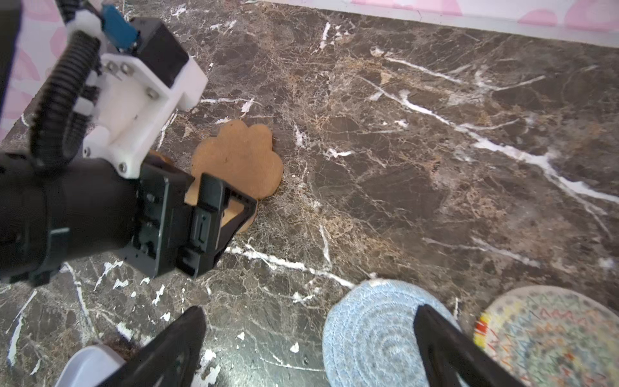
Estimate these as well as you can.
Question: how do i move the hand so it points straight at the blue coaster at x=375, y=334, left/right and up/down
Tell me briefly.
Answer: Shift it 56 mm right and 87 mm down.

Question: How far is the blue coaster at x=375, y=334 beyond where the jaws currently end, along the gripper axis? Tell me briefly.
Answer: Still 46 mm.

